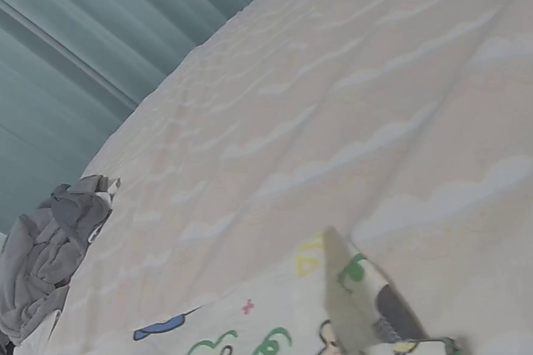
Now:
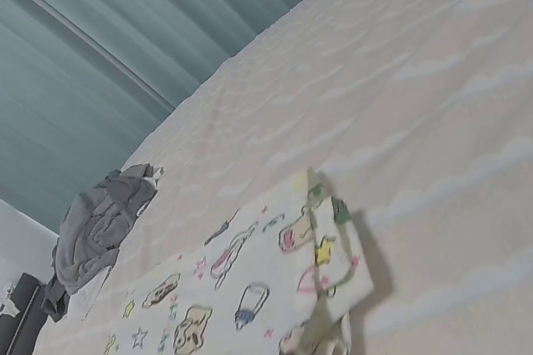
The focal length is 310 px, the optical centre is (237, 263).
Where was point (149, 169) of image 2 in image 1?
[103, 182]
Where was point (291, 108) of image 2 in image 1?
[287, 101]
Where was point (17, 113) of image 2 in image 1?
out of view
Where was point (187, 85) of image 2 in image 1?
[152, 79]
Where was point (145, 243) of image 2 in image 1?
[94, 289]
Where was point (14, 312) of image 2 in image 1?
out of view
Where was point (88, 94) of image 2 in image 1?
[43, 94]
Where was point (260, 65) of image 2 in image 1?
[235, 50]
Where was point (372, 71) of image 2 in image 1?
[418, 46]
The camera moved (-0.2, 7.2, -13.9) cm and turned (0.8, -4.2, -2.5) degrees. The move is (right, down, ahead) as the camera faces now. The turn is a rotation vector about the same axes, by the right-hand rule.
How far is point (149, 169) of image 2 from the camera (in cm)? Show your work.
In image 1: (103, 182)
Lens distortion: too large to triangulate
Depth: about 80.1 cm
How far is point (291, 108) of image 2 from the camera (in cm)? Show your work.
In image 1: (287, 101)
Lens distortion: too large to triangulate
Depth: about 41.4 cm
